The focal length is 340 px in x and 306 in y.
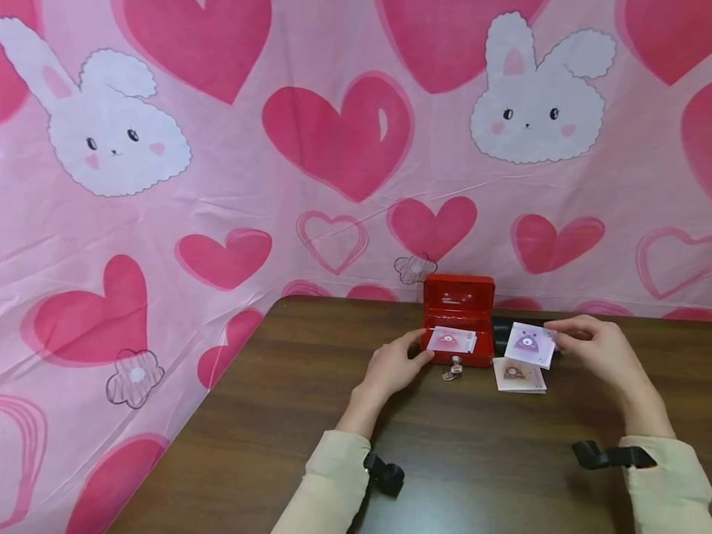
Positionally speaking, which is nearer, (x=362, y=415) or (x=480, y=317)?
(x=362, y=415)

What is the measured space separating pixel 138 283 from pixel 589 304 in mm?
776

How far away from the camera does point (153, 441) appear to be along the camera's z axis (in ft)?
1.684

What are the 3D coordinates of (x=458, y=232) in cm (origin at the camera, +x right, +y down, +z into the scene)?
(18.6, -7.0, 60.8)

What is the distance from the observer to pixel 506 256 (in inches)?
24.00

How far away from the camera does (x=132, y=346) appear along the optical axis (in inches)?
19.88

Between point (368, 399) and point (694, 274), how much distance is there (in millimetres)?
605

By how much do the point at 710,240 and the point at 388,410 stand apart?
602 millimetres

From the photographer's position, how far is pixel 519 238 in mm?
580

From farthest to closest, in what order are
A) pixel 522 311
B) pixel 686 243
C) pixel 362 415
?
pixel 522 311 > pixel 686 243 > pixel 362 415

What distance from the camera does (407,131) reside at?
520 mm

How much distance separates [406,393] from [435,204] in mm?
354

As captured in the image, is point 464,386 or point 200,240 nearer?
point 464,386

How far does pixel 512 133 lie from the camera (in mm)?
486

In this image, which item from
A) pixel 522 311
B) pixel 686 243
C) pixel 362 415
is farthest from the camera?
pixel 522 311

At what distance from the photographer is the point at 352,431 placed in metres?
0.431

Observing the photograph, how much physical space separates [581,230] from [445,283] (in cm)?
25.2

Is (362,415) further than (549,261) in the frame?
No

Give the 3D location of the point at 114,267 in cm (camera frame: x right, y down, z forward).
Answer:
(-30.9, 0.0, 48.1)

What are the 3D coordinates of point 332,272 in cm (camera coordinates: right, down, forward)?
(-4.8, 1.2, 74.9)

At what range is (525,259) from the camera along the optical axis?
0.601m

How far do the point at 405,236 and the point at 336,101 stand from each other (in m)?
0.274

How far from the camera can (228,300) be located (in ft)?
2.203
